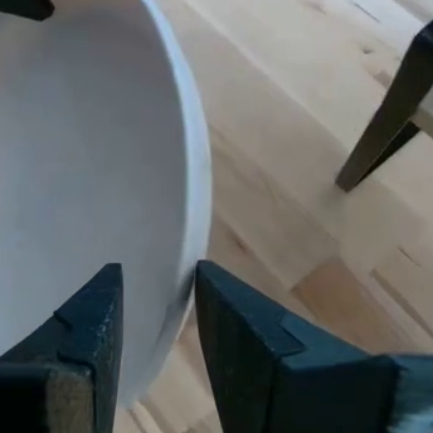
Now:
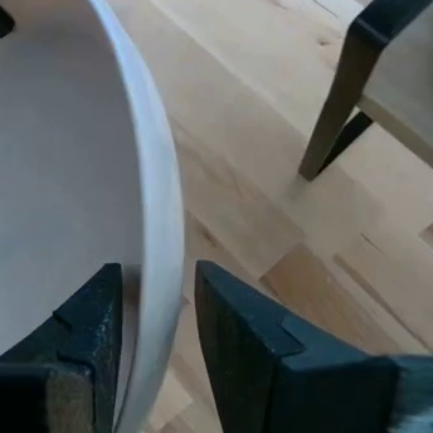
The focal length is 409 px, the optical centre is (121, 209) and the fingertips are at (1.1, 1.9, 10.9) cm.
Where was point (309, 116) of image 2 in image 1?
[351, 125]
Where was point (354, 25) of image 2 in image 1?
[418, 38]
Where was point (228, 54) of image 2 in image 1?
[264, 57]
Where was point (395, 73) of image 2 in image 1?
out of view
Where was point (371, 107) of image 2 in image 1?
[427, 121]
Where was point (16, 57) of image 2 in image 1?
[56, 42]
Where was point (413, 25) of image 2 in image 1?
out of view
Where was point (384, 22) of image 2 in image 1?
out of view
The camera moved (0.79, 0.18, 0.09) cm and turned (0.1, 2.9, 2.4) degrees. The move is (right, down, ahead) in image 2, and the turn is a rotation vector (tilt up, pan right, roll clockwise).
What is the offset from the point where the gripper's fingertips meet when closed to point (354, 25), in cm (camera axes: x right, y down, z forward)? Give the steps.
Same point in image 1: (418, 38)
Lens distortion: small
Without the rotation = (418, 38) rotated by (-0.1, -2.9, -2.4) degrees = (380, 33)
Shift in x = 380 - 354 = 26 px
Pixels from centre = 380 - 121 = 259 px
Depth = (focal length * move right - pixels from centre * move ahead) / shift = (409 * 0.79 - 259 * 0.09) / 26 = (323.11 - 23.31) / 26 = 299.8 / 26 = 11.5 cm
Right of the camera = (x - centre x) * depth / focal length = (354 - 121) * 11.5 / 409 = 6.6 cm
Down from the camera = (y - centre y) * depth / focal length = (25 - 209) * 11.5 / 409 = -5.2 cm
From the fingertips = (right, down, depth) - fingertips = (6.6, -5.2, 11.5) - (1.1, 1.9, 10.9) = (5.5, -7.1, 0.6) cm
Between the fingers? no
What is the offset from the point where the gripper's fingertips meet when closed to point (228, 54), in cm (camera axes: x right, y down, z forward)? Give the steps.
Same point in image 1: (264, 57)
Lens distortion: small
Without the rotation = (264, 57) rotated by (-0.1, -2.9, -2.4) degrees = (235, 55)
Shift in x = 235 - 228 = 7 px, too small to triangulate
Estimated depth: about 29.4 cm
Right of the camera = (x - centre x) * depth / focal length = (228 - 121) * 29.4 / 409 = 7.7 cm
Down from the camera = (y - centre y) * depth / focal length = (54 - 209) * 29.4 / 409 = -11.1 cm
From the fingertips = (right, down, depth) - fingertips = (7.7, -11.1, 29.4) - (1.1, 1.9, 10.9) = (6.6, -13.0, 18.5) cm
Between the fingers? no
